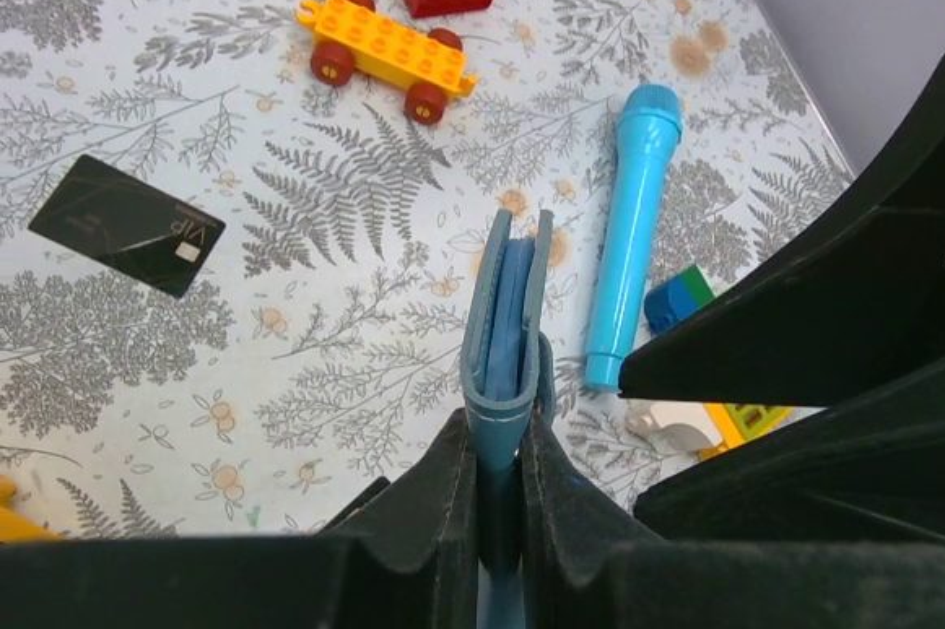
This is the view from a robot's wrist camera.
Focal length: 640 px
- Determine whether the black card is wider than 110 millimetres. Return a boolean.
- false
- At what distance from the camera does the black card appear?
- 354 millimetres
